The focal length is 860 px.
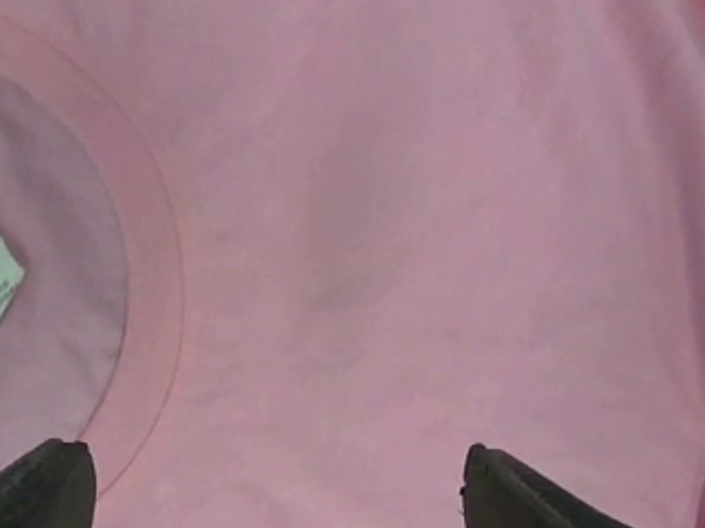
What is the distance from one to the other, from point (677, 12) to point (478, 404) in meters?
0.145

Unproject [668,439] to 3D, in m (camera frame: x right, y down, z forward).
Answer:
(0.112, 0.063, 0.308)

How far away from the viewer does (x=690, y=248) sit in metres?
0.305

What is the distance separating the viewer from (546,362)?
0.298m

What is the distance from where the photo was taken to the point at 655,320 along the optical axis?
11.96 inches

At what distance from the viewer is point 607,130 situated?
297mm

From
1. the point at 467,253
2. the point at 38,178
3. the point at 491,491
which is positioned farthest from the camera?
the point at 467,253

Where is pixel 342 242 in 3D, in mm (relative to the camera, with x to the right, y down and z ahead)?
(-4, -7, 284)

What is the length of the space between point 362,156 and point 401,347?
0.064 metres

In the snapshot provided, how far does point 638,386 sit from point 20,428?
8.28 inches

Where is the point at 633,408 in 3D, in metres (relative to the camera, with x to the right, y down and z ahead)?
(0.099, 0.051, 0.304)

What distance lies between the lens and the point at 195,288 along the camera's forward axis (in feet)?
0.904

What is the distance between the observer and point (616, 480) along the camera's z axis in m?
0.305

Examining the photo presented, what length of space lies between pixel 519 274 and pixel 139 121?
0.134 meters

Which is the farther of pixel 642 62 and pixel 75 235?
pixel 642 62

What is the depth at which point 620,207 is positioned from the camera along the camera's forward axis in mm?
299

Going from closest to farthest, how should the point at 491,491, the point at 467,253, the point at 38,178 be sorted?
1. the point at 491,491
2. the point at 38,178
3. the point at 467,253

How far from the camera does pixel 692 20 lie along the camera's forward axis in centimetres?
30.1

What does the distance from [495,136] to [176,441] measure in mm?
145

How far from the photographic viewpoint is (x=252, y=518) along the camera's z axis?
28.2cm

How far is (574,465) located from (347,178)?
12.8cm

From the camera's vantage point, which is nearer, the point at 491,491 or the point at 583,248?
the point at 491,491

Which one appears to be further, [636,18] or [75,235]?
[636,18]
